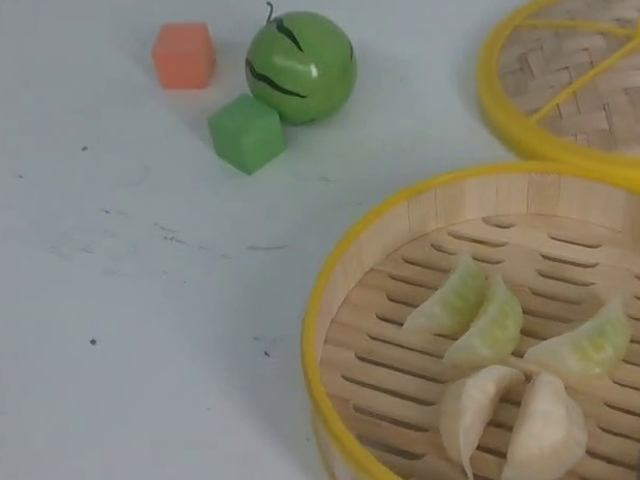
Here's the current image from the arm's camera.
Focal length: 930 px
front-most of the spot at (91, 403), the spot at (518, 40): The spot at (91, 403).
the spot at (247, 230) / the spot at (114, 314) distance: 3.9in.
measured distance the spot at (91, 403) to the spot at (58, 359): 1.6in.
the spot at (626, 469) depth (from camera): 16.5in.
